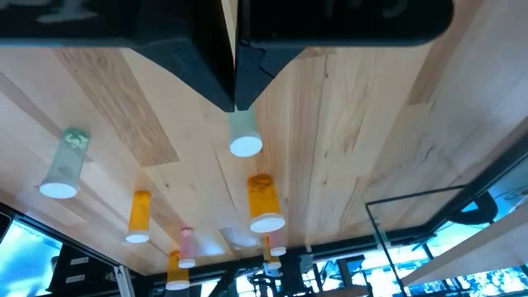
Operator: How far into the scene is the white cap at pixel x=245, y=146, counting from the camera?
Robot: 22.0 centimetres
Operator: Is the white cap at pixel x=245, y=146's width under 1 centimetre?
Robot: nope
